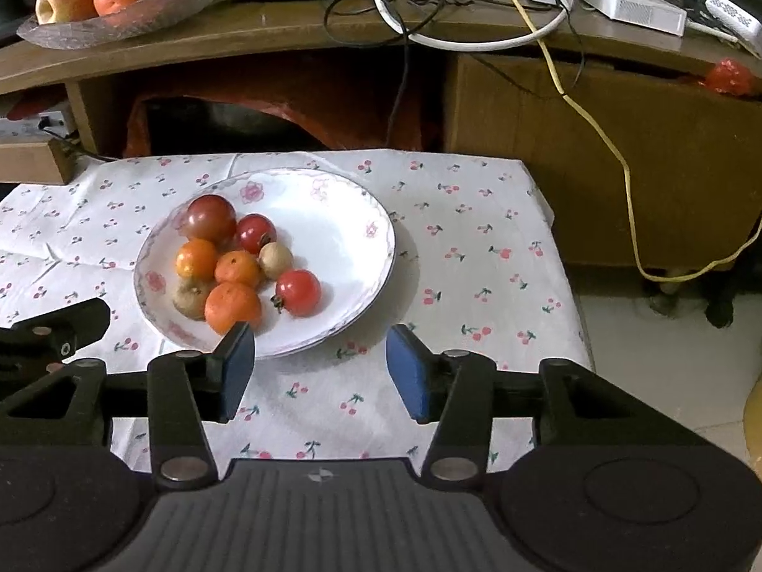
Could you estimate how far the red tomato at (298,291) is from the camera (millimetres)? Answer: About 285mm
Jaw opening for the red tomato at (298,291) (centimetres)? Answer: About 2.9cm
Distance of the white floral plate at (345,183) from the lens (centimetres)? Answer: About 35.6cm
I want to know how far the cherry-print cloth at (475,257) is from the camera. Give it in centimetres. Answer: About 32.6cm
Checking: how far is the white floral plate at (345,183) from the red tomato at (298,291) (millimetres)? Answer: About 107mm
